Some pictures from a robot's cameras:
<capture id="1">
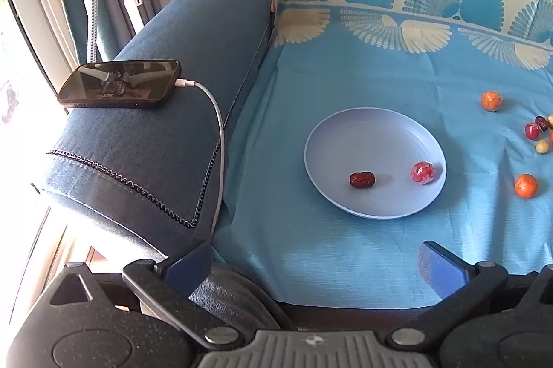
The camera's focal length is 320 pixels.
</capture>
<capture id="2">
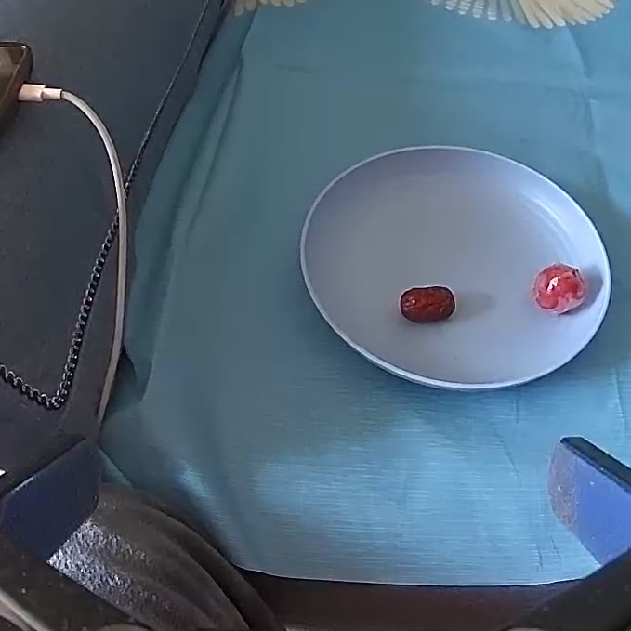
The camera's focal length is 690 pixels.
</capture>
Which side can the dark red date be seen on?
right

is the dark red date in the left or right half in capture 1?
right

